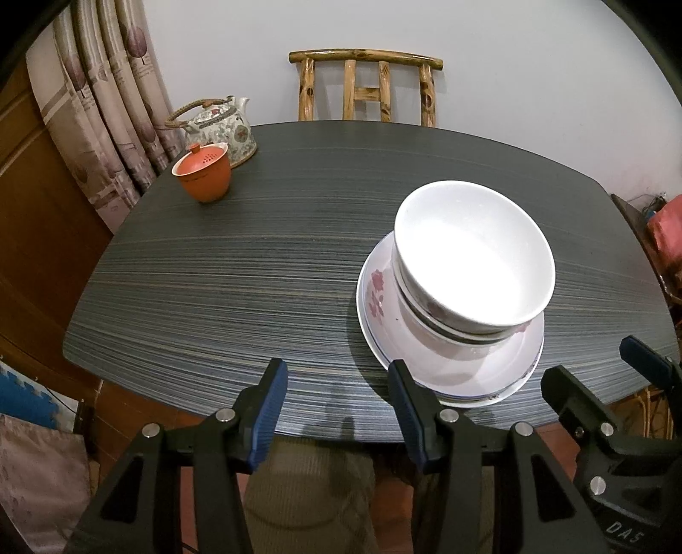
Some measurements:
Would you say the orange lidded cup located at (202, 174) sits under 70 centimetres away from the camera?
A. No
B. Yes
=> B. Yes
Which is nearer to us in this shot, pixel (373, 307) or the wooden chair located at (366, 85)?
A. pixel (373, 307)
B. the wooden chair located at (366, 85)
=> A. pixel (373, 307)
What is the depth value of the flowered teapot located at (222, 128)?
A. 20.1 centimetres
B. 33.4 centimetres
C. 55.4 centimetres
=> B. 33.4 centimetres
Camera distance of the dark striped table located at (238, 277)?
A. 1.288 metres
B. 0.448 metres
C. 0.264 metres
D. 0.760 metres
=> C. 0.264 metres
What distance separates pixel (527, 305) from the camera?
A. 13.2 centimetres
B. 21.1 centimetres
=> A. 13.2 centimetres
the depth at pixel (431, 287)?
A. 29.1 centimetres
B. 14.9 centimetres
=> B. 14.9 centimetres
